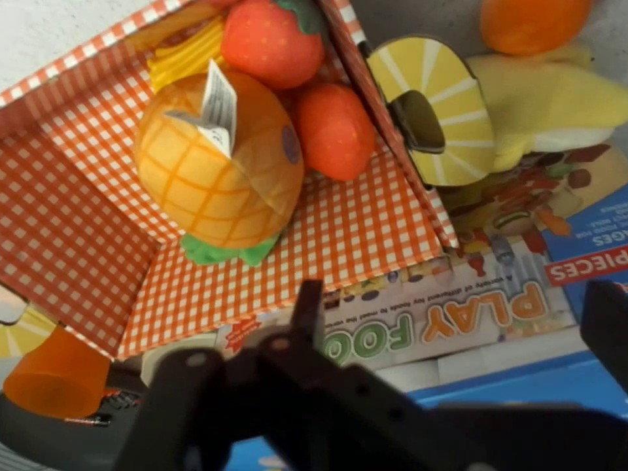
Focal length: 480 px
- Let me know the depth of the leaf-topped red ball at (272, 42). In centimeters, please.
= 23.9
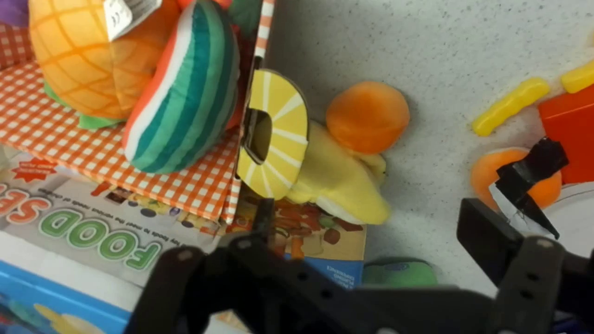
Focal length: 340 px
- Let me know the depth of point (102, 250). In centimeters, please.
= 21.7
